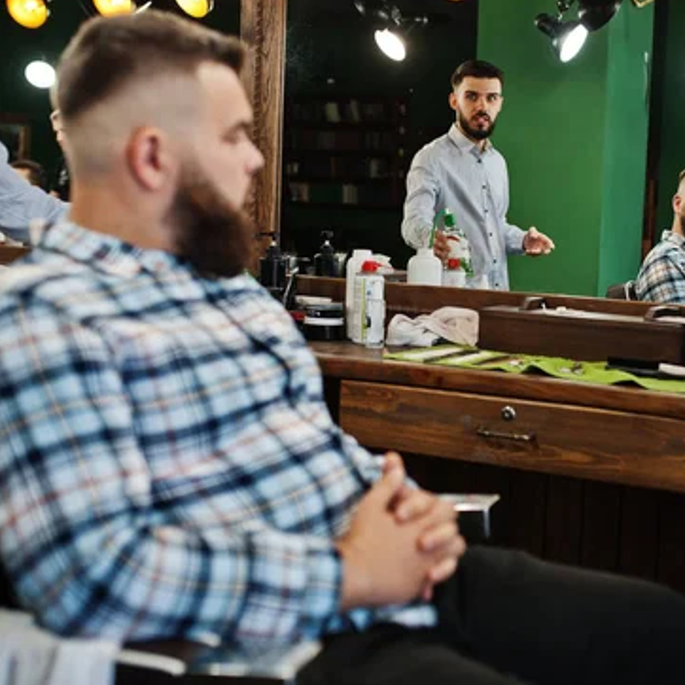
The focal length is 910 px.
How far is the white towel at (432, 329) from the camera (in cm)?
263.5
